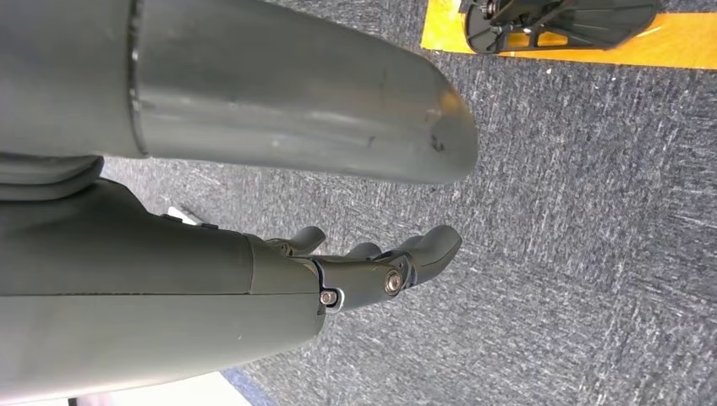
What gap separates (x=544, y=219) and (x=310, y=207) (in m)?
0.54

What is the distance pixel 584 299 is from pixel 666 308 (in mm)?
99

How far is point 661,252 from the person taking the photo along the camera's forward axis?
500 millimetres

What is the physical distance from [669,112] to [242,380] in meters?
1.41

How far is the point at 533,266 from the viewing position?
613 mm

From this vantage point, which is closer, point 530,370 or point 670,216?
point 670,216

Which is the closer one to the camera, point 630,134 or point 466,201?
point 630,134

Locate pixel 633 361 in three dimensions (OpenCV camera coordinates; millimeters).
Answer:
(419, 233, 547)

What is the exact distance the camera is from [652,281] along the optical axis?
1.682ft

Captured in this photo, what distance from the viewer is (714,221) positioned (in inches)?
18.21

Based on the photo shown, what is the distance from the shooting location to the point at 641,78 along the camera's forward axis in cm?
48.1

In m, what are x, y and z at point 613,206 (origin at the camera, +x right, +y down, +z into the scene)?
(0.373, -0.002, 0.526)

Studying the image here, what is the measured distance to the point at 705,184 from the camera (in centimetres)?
46.0

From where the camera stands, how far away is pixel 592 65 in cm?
51.2

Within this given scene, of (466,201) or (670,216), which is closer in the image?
(670,216)

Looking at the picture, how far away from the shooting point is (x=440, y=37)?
642 mm

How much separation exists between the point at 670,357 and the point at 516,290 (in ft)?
0.72

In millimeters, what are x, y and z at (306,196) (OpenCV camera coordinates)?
(-130, -29, 929)

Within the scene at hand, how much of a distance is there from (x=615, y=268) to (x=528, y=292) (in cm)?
13.6

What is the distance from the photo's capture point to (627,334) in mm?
544

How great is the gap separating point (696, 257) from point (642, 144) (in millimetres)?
165
